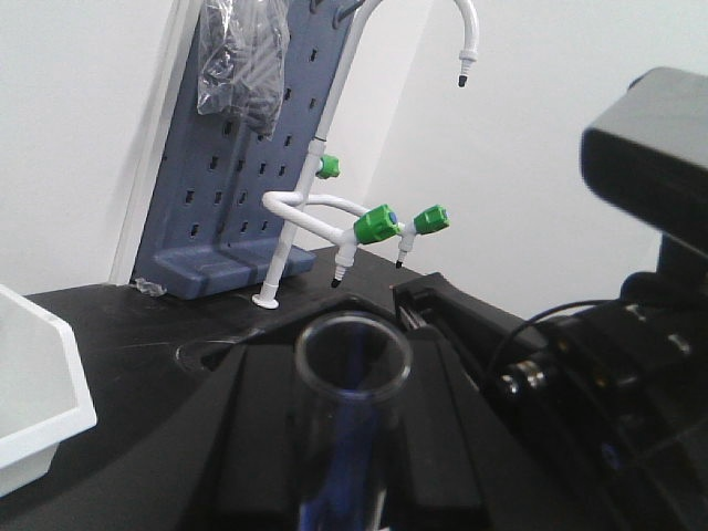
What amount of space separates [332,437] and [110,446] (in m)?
0.446

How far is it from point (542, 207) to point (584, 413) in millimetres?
1262

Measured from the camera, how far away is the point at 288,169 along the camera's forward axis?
1.033 m

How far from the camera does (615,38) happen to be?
4.056 ft

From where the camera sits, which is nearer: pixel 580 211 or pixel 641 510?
pixel 641 510

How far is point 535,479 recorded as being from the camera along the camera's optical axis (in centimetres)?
7.9

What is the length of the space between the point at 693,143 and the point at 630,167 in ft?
0.039

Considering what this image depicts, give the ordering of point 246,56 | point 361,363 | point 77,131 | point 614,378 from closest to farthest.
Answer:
1. point 361,363
2. point 614,378
3. point 77,131
4. point 246,56

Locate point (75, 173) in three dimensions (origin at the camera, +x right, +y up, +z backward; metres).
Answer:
(-0.320, 0.086, -0.657)

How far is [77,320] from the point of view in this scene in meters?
0.644

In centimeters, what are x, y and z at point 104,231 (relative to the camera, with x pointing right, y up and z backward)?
(-31.9, 1.7, -73.3)

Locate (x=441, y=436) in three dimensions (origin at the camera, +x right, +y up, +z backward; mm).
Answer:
(16, -31, -87)

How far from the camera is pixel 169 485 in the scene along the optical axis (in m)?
0.073

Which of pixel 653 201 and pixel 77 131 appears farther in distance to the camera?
pixel 77 131

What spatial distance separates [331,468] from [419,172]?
1397 millimetres

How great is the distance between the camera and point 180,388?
584 mm

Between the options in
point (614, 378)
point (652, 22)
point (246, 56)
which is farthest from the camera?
point (652, 22)

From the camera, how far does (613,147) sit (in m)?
0.114

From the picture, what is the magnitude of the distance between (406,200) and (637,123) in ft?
4.488

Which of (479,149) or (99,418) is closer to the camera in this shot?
(99,418)

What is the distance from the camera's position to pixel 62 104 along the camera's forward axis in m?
0.606

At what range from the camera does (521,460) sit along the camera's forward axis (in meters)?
0.083

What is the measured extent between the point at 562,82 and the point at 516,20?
0.188 m
